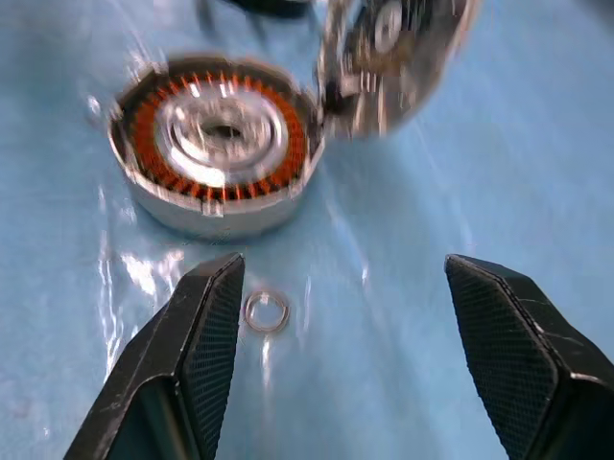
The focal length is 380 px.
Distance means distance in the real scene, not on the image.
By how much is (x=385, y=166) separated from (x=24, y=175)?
17.1 cm

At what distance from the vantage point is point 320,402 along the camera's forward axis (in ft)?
0.464

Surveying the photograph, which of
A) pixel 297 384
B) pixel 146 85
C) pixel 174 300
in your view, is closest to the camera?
pixel 174 300

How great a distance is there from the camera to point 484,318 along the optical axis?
0.083 meters

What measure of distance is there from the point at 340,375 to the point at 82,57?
0.684ft

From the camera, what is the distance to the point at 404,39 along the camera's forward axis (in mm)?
139

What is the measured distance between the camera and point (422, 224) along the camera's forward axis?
189 millimetres

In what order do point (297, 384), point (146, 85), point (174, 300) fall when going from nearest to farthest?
point (174, 300) < point (297, 384) < point (146, 85)

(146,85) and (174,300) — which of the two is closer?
(174,300)

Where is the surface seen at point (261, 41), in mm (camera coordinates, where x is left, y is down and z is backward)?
(25, -121, -236)

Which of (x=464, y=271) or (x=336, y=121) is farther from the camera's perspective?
(x=336, y=121)

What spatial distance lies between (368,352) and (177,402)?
4.14 inches

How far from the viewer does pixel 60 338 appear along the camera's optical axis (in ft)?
0.434

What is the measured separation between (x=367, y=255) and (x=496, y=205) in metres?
0.086

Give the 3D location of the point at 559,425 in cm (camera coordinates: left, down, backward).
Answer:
(-4.2, 3.1, -6.1)

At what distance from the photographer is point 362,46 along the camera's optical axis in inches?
6.25

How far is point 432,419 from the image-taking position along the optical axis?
14.4cm

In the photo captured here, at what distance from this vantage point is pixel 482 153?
8.83 inches

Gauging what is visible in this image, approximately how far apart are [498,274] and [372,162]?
0.431 ft

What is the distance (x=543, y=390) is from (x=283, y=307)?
10.5cm

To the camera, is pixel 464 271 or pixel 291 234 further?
pixel 291 234

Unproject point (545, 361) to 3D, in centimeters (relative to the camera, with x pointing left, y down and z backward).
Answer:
(-4.1, 2.1, -6.2)

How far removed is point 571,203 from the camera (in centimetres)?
21.8
